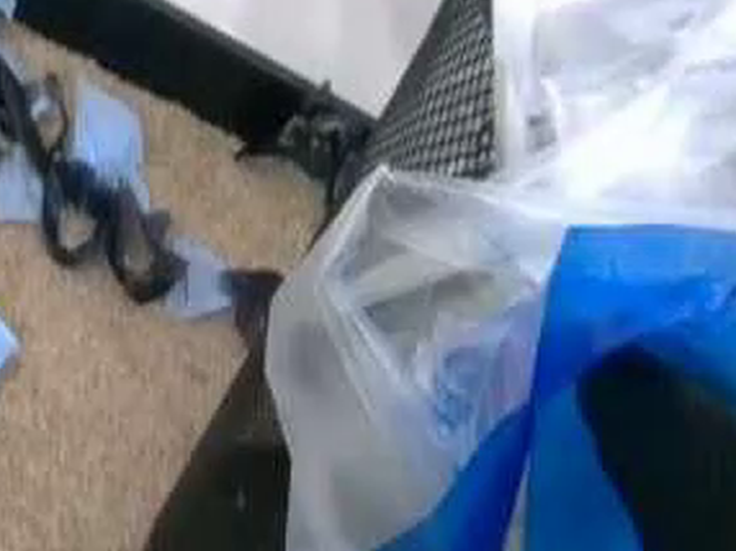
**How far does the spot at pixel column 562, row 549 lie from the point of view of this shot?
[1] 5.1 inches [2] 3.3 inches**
1

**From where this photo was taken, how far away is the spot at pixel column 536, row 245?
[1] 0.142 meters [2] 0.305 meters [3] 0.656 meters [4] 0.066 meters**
1

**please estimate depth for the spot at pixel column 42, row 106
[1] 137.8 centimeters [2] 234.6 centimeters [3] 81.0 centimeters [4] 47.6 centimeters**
4

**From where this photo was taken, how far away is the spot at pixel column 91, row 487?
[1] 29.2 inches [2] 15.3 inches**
2

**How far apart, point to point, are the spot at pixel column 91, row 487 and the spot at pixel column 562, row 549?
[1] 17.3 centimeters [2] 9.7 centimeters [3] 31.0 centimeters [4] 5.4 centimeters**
3

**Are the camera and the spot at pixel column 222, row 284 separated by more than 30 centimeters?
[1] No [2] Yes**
2

